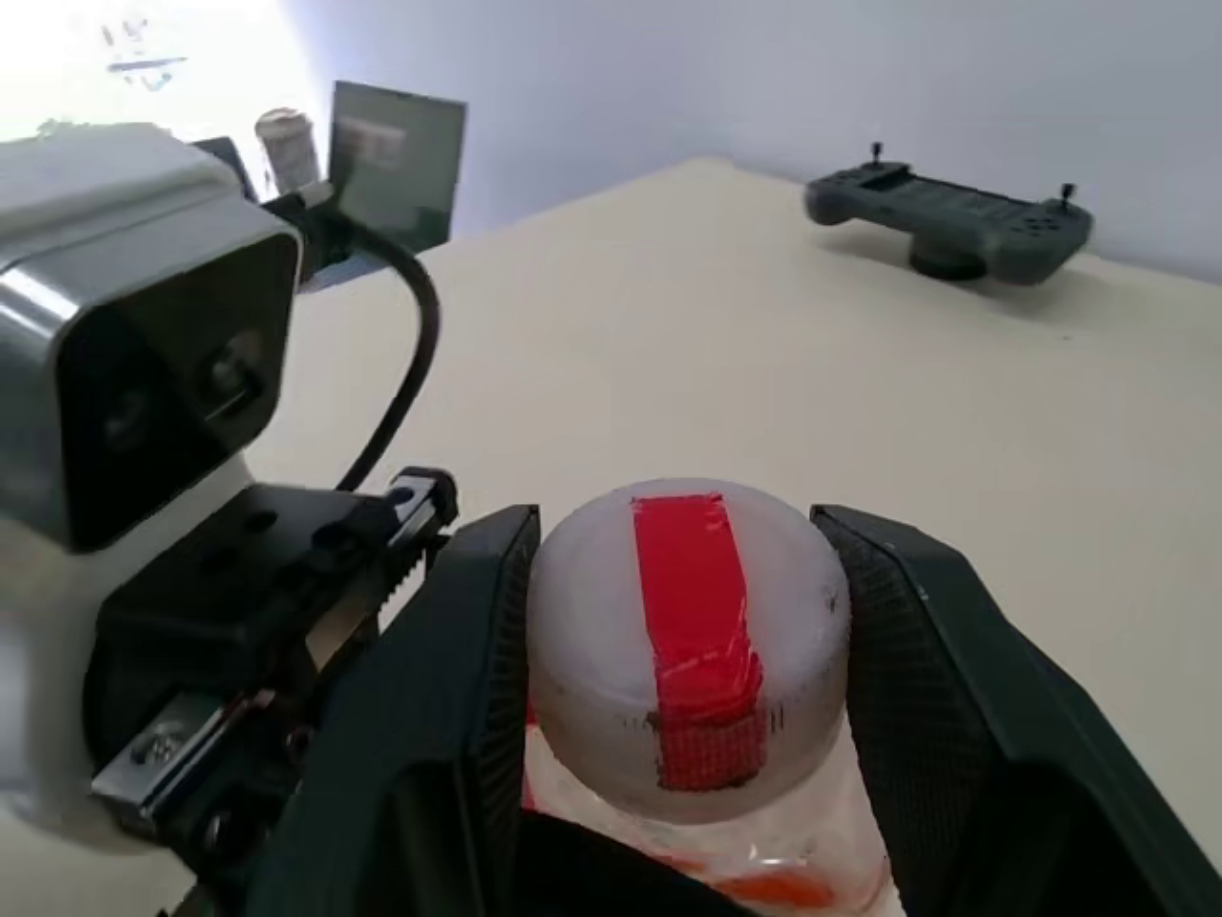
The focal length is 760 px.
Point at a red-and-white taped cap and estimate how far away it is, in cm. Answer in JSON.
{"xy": [688, 633], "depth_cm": 7.9}
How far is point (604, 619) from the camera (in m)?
0.081
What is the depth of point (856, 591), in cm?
8.8
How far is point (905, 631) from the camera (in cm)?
7.4
